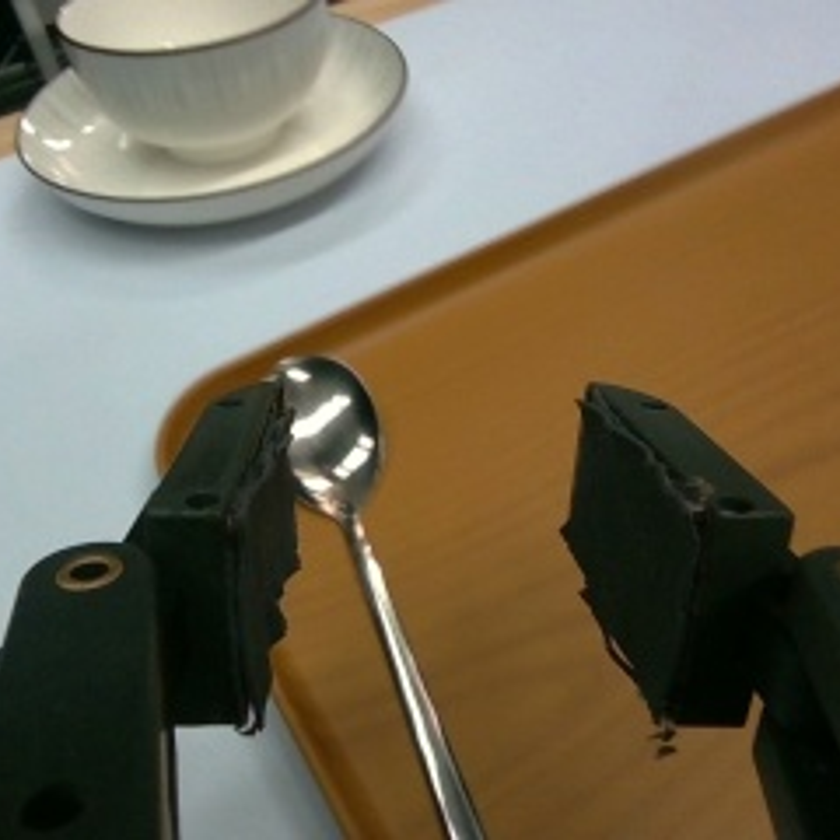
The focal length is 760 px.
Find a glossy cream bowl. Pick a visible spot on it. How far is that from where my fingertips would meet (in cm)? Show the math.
Where the fingertips would meet: at (428, 471), depth ~ 11.4 cm
Glossy cream bowl: at (197, 68), depth ~ 28.9 cm
Forward = object depth - fingertip depth = 28.9 - 11.4 = 17.5 cm
Right of the fingertips ~ -7.3 cm
Down from the fingertips ~ -14.2 cm
Total distance = sqrt(forward**2 + right**2 + down**2) = sqrt(17.5**2 + (-7.3)**2 + (-14.2)**2) = 23.7 cm
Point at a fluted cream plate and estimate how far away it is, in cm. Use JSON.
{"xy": [103, 169], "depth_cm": 35.0}
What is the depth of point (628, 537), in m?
0.088
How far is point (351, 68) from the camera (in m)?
0.375
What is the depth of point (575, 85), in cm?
38.5
